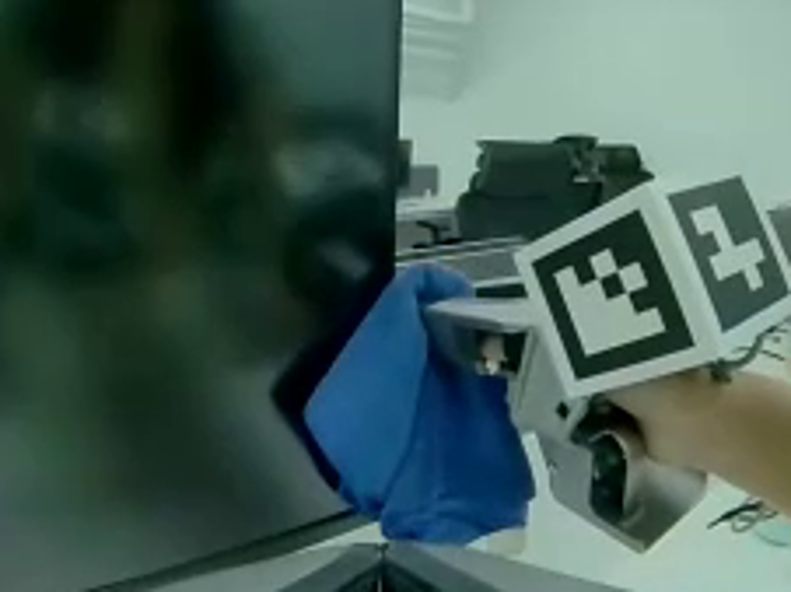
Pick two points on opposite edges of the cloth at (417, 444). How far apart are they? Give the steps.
True size ~ 14.9 cm
Opposite edges: (371, 307), (451, 546)
Apparent size = sqrt((451 - 371)**2 + (546 - 307)**2) = 252 px
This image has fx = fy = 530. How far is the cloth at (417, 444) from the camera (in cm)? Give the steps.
Distance from the camera = focal length * true size / apparent size = 530 * 14.9 / 252 = 31.3 cm
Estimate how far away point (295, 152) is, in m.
0.267
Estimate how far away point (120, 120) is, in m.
0.218
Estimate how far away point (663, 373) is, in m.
0.171
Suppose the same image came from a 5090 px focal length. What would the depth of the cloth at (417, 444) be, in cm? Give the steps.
Distance from the camera = focal length * true size / apparent size = 5090 * 14.9 / 252 = 301.0 cm
